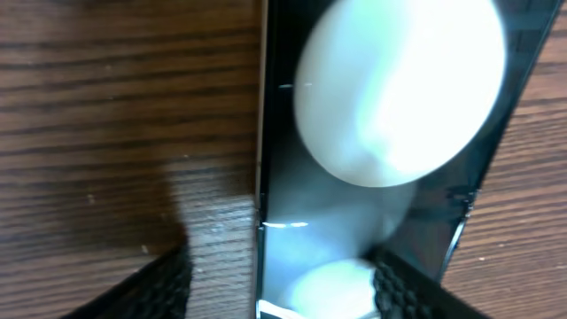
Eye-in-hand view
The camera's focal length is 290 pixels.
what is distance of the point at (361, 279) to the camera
Along the camera's viewing axis, the point at (361, 279) is 100 mm out.
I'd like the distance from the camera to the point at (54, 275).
The camera sees the point at (54, 275) at a depth of 92 mm.
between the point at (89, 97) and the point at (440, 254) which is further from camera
In terms of distance to the camera, between the point at (89, 97) and the point at (440, 254) the larger belongs to the point at (440, 254).
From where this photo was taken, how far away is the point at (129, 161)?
The point at (129, 161) sits 79 mm from the camera.
